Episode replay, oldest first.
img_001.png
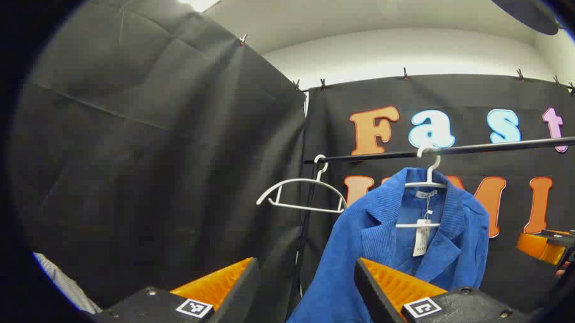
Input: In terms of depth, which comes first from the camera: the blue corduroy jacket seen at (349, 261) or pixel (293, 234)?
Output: the blue corduroy jacket seen at (349, 261)
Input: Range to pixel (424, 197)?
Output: 34.9 cm
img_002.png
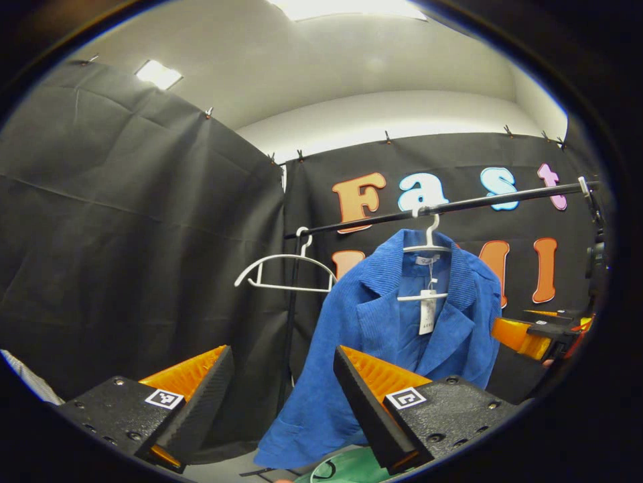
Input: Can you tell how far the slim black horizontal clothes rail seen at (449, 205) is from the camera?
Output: 34.2 cm
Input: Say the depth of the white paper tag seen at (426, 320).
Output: 32.4 cm
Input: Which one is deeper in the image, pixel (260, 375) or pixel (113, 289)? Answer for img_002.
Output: pixel (260, 375)
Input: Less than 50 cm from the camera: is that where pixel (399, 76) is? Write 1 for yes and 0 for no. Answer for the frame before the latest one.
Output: 0
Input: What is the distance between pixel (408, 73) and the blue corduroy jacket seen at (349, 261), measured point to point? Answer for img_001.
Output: 118.9 cm
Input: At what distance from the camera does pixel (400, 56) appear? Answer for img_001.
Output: 147.4 cm
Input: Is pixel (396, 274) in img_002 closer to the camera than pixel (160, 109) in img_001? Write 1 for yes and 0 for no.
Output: 1
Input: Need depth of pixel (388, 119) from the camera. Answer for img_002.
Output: 160.1 cm
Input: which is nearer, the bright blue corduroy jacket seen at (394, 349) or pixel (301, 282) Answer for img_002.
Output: the bright blue corduroy jacket seen at (394, 349)
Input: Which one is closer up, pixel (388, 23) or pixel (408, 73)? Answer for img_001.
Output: pixel (408, 73)
